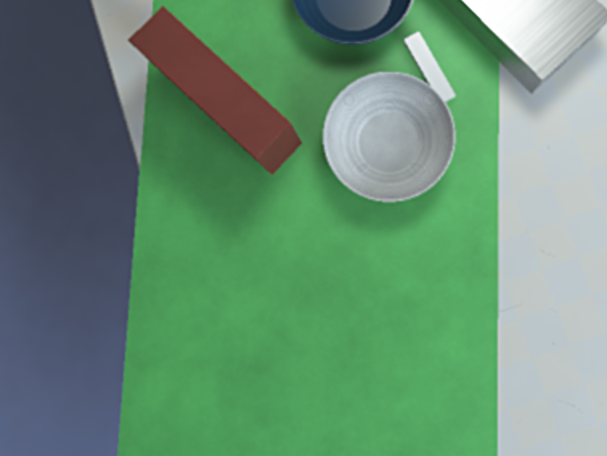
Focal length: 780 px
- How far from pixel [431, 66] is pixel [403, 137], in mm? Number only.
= 71
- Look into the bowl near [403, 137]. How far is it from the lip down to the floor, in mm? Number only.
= 32
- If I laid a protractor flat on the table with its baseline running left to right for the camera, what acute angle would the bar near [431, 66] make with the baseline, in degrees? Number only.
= 62
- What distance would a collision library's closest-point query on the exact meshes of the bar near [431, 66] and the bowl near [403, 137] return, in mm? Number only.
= 19
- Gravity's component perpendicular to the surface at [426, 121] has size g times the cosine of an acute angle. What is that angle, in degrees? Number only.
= 43
